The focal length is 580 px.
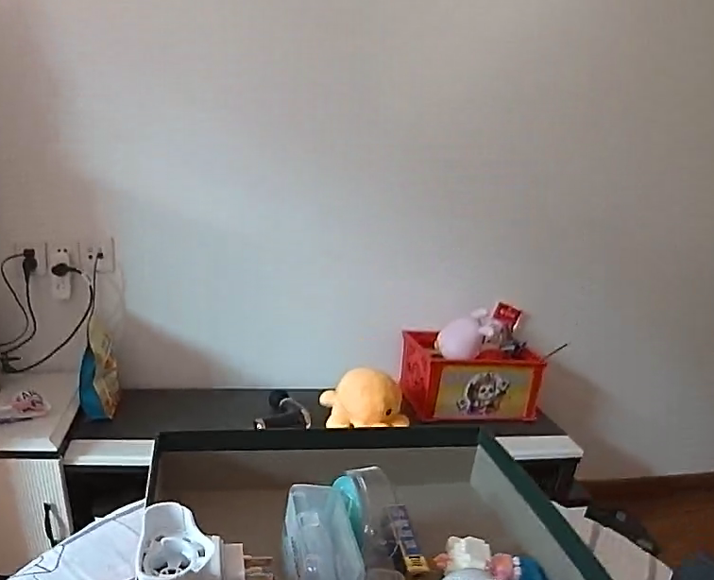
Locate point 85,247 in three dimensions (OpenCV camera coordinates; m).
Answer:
(-0.635, -0.120, 1.284)

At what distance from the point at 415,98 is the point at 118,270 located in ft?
2.781

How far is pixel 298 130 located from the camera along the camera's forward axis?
1.366m

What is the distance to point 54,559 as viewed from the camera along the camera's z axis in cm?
32.6

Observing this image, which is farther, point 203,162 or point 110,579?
point 203,162

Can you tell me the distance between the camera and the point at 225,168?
133.8 cm

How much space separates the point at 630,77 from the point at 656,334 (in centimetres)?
79.9

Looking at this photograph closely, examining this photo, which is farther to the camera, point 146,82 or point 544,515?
point 146,82

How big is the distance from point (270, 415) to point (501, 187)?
0.847 m

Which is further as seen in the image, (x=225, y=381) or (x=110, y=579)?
(x=225, y=381)

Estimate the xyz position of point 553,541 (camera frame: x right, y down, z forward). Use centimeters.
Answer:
(14.4, 16.2, 36.0)

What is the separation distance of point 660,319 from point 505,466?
157.2 cm

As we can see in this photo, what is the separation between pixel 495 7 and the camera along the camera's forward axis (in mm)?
1426

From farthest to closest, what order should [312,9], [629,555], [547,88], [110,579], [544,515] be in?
[547,88] > [312,9] > [629,555] > [544,515] > [110,579]

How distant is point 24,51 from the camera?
1158 millimetres

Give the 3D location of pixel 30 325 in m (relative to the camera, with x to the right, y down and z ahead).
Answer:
(-0.788, 0.062, 1.262)

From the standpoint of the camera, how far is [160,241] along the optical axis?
1328 mm

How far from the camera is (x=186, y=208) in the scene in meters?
1.332

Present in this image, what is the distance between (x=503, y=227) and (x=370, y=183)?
1.258 ft

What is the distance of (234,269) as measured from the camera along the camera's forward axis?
4.549ft

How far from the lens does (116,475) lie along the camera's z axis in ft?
3.453

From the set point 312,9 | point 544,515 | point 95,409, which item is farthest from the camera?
point 312,9

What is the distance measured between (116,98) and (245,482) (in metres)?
1.109
